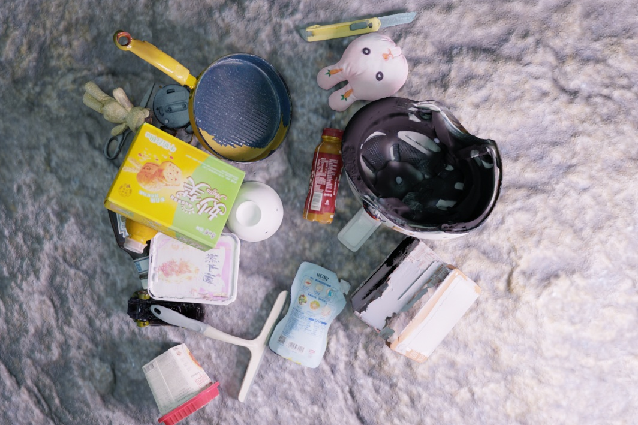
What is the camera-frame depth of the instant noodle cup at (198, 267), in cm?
106.4
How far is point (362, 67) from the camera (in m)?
0.984
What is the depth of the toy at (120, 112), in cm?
106.3
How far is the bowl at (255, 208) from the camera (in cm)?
104.7
